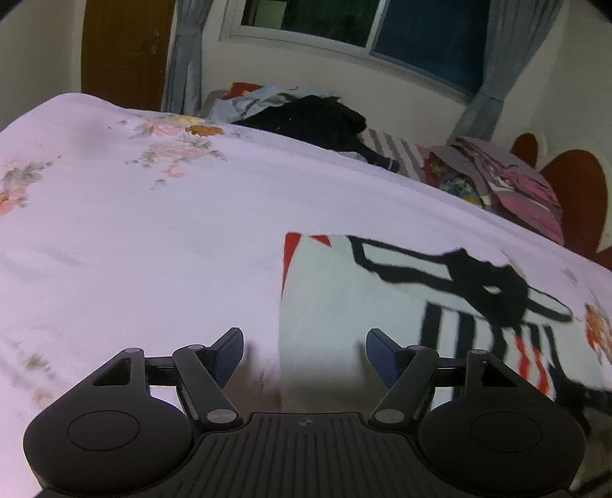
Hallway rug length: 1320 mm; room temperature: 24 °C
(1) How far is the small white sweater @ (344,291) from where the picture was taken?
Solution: The depth is 224 millimetres.
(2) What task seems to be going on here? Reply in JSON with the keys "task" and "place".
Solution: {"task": "handling or folding a garment", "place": "on a bed"}
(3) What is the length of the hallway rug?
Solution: 1320 mm
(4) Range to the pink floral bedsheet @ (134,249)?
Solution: I'd say 219 millimetres.
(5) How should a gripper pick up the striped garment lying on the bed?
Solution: Pinch an edge gently and lift slowly
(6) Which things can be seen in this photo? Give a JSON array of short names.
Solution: ["bed", "floral bedsheet", "white garment with black and red stripes", "black gripper", "window", "curtains", "wooden door", "pile of fabric", "headboard"]
